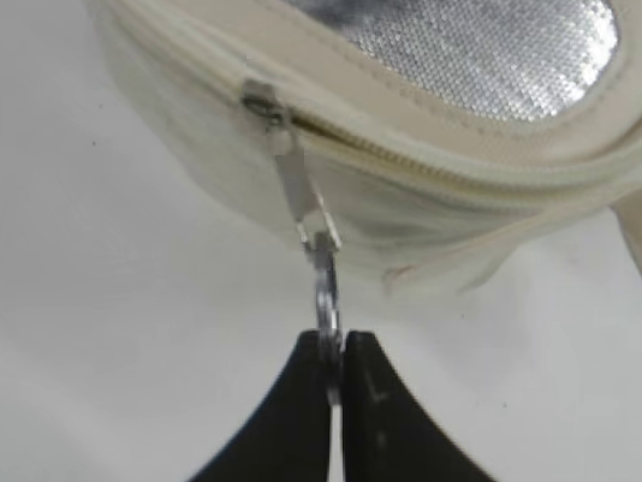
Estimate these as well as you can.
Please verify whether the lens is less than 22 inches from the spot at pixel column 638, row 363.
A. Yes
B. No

A

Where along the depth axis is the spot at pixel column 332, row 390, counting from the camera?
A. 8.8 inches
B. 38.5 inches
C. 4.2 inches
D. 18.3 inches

C

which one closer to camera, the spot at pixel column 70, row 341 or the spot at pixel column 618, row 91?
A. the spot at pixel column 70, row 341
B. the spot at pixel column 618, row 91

B

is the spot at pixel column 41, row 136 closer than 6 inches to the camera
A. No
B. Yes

A

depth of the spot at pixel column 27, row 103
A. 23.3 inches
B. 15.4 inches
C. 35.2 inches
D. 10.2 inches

D

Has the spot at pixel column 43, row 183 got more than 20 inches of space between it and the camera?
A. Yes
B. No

B

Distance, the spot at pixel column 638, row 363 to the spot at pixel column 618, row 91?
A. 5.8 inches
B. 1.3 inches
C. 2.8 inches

A

